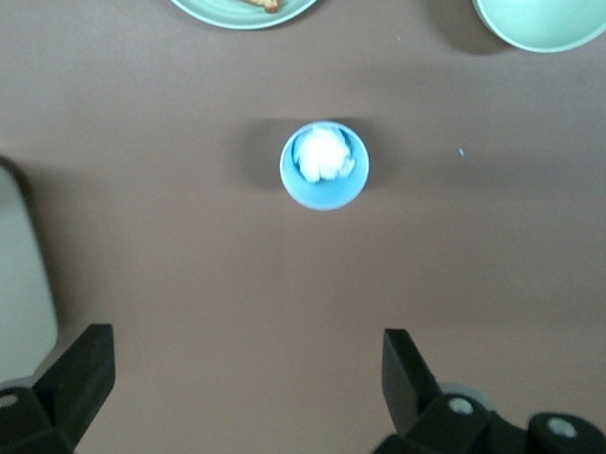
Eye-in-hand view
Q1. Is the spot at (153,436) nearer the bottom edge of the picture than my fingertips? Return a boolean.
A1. True

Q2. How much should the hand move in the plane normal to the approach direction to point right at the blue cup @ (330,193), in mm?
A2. 59 mm right, 26 mm up

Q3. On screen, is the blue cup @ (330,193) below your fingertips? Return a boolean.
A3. False

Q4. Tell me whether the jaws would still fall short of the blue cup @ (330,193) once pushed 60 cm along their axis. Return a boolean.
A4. False

